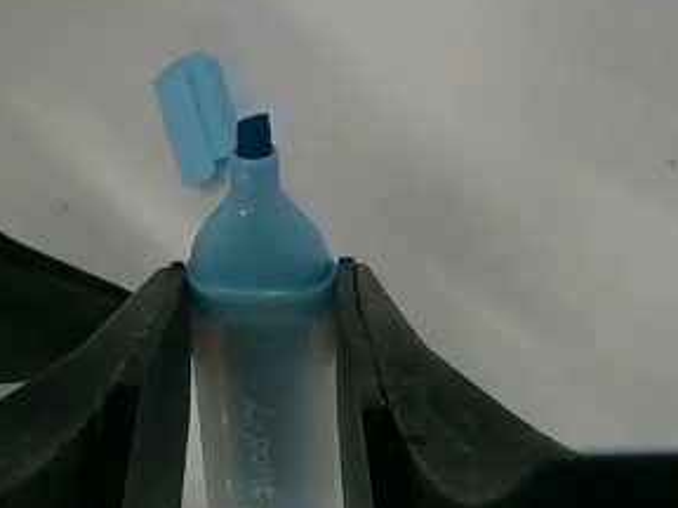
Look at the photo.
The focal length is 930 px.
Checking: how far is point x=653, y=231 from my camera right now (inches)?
~9.6 inches

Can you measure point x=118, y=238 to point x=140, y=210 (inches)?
~0.6 inches

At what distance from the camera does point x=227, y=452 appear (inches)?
~6.2 inches

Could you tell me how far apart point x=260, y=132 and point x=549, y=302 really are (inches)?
~5.8 inches

